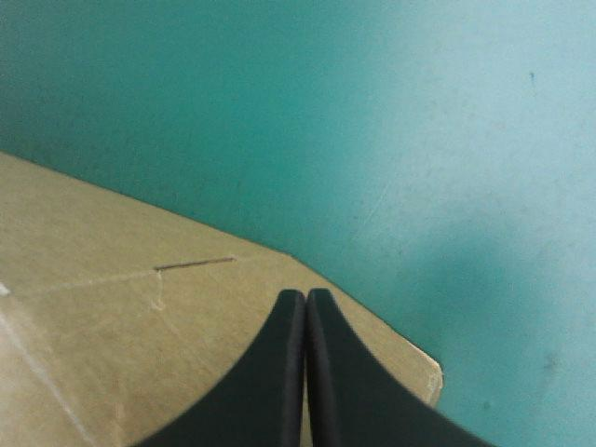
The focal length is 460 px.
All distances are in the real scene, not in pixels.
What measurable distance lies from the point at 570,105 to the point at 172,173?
23.3 centimetres

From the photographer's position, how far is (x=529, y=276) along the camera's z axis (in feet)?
0.756

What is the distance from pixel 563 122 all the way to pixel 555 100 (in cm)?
1.2

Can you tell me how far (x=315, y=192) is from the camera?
0.895ft

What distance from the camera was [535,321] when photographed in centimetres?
22.9

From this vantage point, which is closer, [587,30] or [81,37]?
[587,30]

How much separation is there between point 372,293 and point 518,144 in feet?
0.357

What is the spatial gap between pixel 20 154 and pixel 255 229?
206 mm

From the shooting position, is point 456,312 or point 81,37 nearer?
point 456,312

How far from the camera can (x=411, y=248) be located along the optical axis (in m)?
0.252

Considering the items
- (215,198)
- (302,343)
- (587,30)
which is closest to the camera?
(302,343)

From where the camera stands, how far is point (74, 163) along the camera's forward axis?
337mm

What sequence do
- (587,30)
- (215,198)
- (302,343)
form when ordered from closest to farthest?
(302,343) → (587,30) → (215,198)

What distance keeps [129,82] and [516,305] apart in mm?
279

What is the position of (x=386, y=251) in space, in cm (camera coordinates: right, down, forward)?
(5.0, 2.8, 25.6)

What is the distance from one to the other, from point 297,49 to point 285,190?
0.283 ft

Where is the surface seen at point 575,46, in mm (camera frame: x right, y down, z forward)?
(137, -77, 229)

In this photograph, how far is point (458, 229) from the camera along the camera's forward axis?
243mm

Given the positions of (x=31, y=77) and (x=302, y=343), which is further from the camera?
(x=31, y=77)

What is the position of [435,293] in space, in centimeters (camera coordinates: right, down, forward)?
(7.4, 4.9, 24.6)

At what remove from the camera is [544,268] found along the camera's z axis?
228mm

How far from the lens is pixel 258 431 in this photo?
6.2cm

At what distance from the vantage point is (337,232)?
0.267 meters
